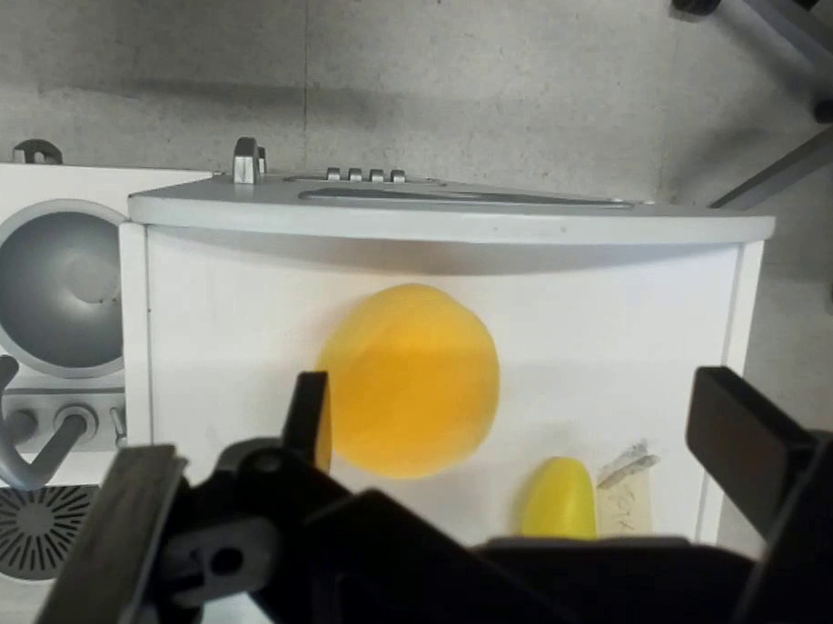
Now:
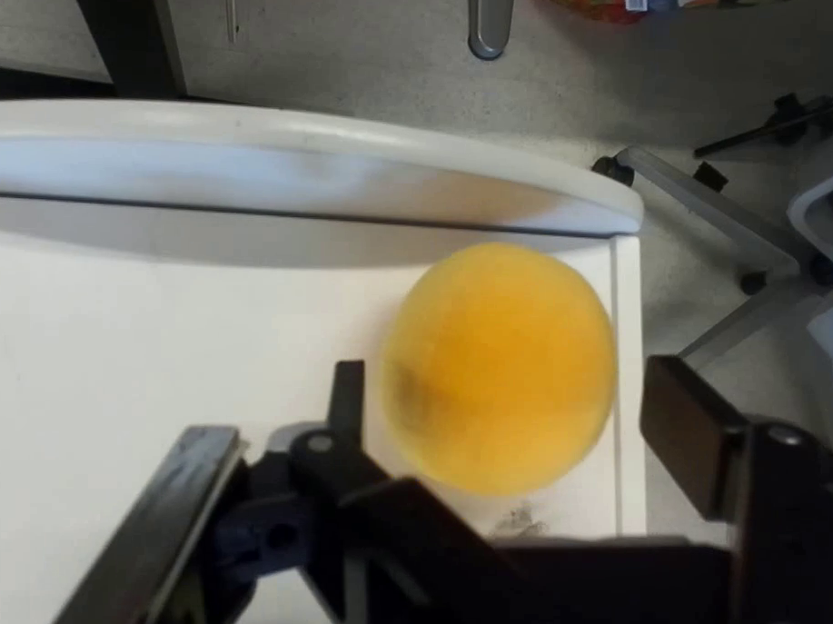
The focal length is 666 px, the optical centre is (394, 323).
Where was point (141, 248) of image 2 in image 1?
[374, 264]
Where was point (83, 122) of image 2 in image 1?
[378, 223]
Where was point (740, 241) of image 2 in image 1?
[822, 66]
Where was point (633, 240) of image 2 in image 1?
[758, 242]
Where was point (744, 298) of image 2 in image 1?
[816, 128]
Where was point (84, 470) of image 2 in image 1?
hidden
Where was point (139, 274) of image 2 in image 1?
[373, 284]
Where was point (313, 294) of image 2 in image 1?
[501, 295]
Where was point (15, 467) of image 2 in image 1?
hidden
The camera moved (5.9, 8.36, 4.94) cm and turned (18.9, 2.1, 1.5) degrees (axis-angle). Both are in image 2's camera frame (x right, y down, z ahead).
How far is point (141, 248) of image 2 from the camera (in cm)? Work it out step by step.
Same point in image 1: (374, 264)
Lens distortion: small
Corrected for the turn = (374, 264) rotated by (-18.9, -2.1, -1.5) degrees = (350, 488)
Parallax in y = 488 - 248 = 240 px
Pixels from centre = 488 - 323 = 165 px
Depth = (focal length · move down - pixels from centre · move ahead) / parallax = (666 · 8.36 - 165 · 4.94) / 240 = (5567.76 - 815.1) / 240 = 4752.66 / 240 = 19.8 cm
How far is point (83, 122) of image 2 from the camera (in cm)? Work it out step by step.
Same point in image 1: (378, 223)
Lens distortion: small
Corrected for the turn = (378, 223) rotated by (-18.9, -2.1, -1.5) degrees = (353, 446)
Parallax in y = 446 - 122 = 324 px
Pixels from centre = 446 - 323 = 123 px
Depth = (focal length · move down - pixels from centre · move ahead) / parallax = (666 · 8.36 - 123 · 4.94) / 324 = (5567.76 - 607.62) / 324 = 4960.14 / 324 = 15.3 cm
